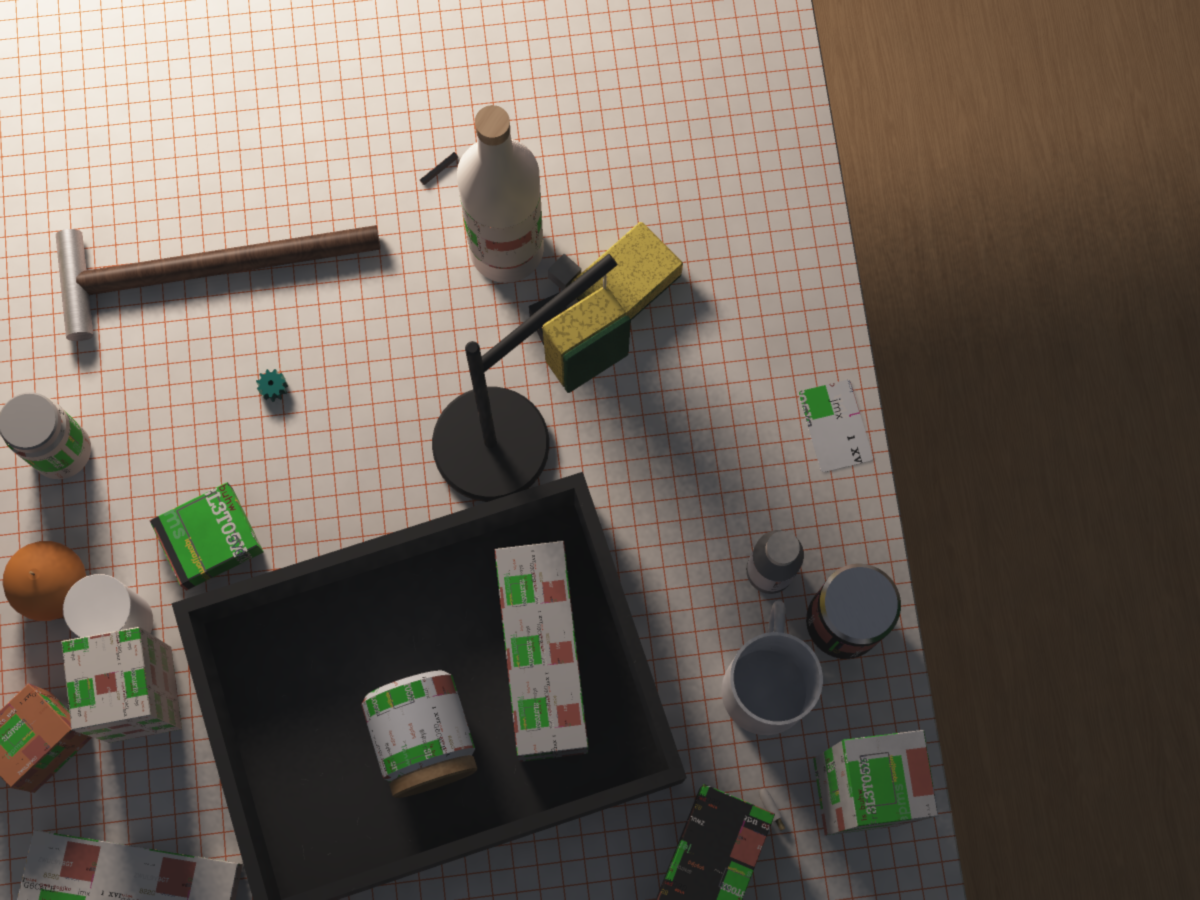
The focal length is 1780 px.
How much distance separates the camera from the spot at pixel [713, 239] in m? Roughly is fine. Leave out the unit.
1.8

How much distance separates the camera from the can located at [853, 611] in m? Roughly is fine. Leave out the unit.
1.6

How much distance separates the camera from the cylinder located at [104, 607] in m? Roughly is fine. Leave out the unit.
1.6

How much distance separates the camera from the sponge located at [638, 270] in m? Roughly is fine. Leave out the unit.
1.8

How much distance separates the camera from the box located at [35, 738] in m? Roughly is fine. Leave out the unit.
1.6

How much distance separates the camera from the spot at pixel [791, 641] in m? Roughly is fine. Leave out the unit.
1.6

